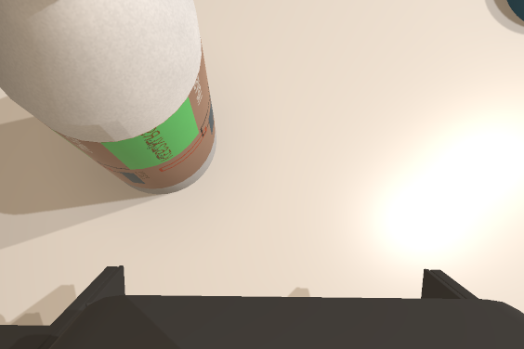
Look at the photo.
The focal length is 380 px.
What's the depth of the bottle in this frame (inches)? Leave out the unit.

3.6

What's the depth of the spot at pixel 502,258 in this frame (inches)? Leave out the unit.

7.6

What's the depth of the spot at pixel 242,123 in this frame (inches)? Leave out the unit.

8.1

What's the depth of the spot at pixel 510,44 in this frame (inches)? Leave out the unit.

8.5

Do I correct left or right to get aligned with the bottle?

left

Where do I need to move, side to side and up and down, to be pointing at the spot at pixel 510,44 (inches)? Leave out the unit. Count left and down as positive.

-5.6, -4.0

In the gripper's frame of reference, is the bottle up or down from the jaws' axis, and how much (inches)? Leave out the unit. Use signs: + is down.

-2.8

